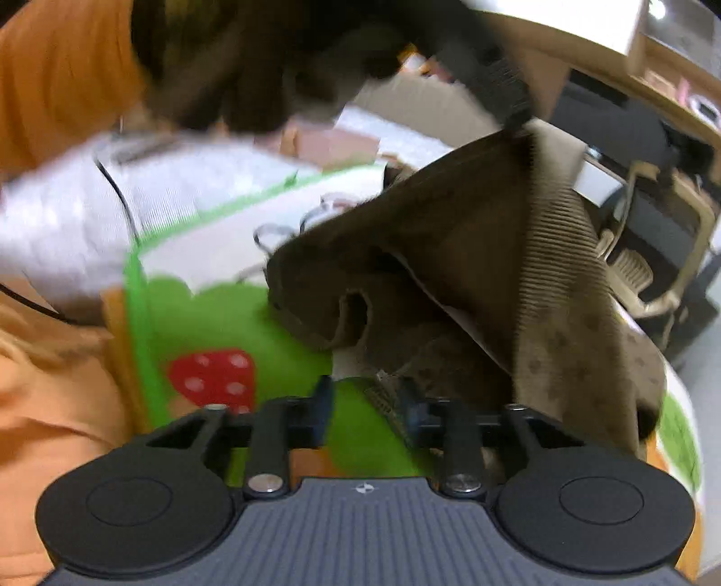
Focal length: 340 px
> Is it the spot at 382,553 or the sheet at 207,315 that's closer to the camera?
The spot at 382,553
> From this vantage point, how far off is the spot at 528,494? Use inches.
1.9 inches
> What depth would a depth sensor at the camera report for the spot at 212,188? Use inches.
18.0 inches
